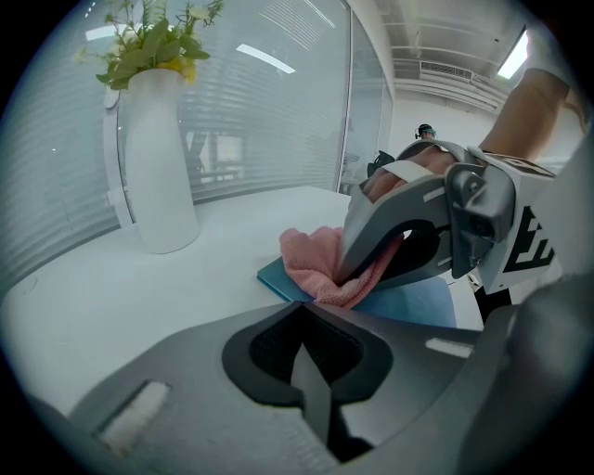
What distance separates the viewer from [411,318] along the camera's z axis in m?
0.105

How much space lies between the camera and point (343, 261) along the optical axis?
114mm

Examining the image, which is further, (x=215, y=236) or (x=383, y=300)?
(x=215, y=236)

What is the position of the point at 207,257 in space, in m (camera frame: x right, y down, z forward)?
(-0.119, 0.030, 0.167)

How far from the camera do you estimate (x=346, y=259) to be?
0.112 meters

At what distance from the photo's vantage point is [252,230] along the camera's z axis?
24.4cm

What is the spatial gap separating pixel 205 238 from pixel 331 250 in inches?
7.62

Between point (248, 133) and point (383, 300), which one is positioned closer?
point (383, 300)

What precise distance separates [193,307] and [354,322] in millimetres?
136

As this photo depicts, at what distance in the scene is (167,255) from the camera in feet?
0.510

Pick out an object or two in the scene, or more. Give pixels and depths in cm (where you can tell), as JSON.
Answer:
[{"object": "cloth", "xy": [312, 265], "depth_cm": 13.4}, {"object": "vase", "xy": [158, 157]}]

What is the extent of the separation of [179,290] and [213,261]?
0.185 feet

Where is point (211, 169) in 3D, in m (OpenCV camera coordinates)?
(-0.249, -0.192, 0.348)

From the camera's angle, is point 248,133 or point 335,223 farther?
point 248,133

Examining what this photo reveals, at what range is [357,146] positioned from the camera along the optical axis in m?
1.097

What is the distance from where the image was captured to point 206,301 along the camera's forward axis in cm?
11.4

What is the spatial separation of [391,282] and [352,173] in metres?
1.399

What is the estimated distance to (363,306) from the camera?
0.393ft
